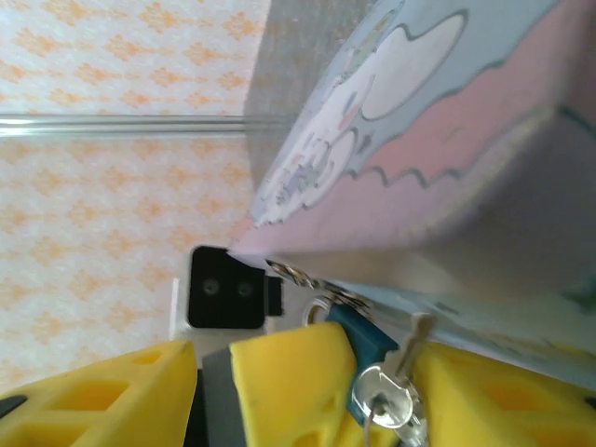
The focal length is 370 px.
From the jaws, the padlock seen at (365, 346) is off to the right as seen in the photo.
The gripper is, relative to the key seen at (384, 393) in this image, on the left.
